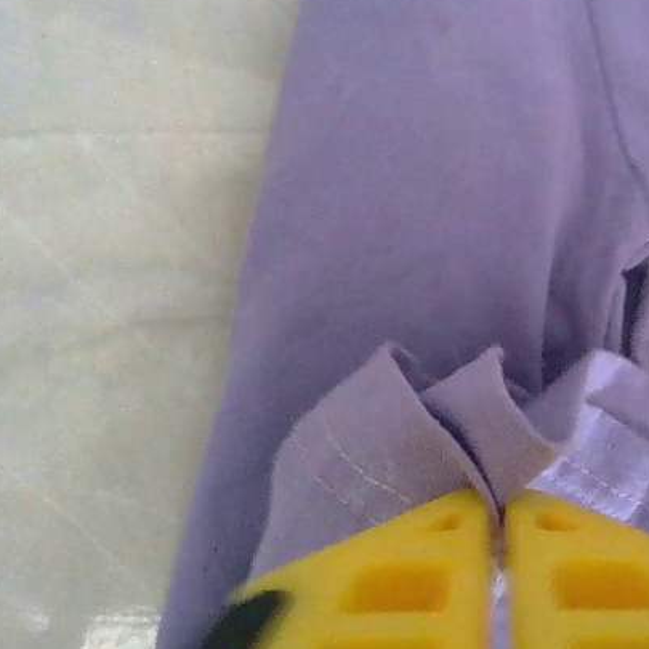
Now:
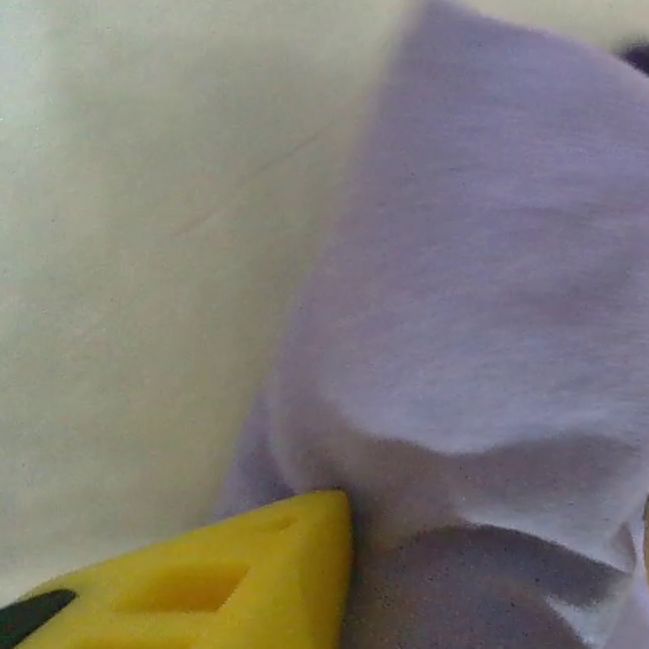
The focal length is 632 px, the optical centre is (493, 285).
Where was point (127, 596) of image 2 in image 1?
on the gripper
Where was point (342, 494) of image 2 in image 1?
on the gripper
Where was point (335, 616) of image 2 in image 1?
on the gripper
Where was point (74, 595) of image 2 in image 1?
on the gripper
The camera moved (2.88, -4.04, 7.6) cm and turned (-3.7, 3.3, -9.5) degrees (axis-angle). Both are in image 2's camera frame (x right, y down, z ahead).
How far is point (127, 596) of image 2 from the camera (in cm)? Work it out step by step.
Same point in image 1: it moves with the camera, so can't triangulate
Depth ≈ 6.3 cm
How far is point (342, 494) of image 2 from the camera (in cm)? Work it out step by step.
Same point in image 1: it moves with the camera, so can't triangulate
Depth ≈ 8.9 cm
